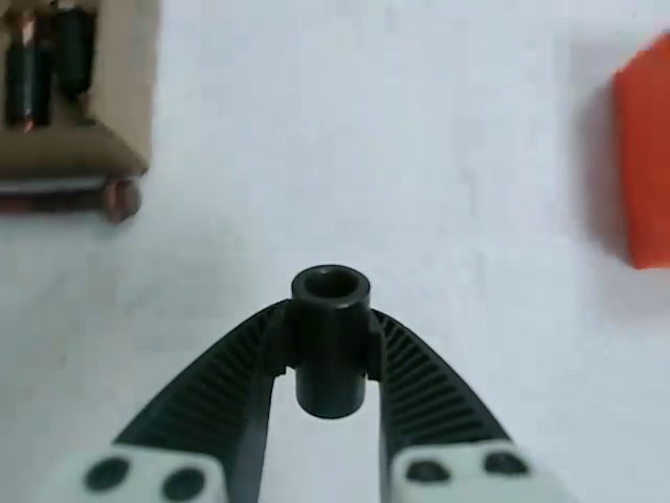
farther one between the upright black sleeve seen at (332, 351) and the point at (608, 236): the point at (608, 236)
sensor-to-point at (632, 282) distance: 221 mm
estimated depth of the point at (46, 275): 216 mm
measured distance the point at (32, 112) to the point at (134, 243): 74 mm
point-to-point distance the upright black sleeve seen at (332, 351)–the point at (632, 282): 170 mm
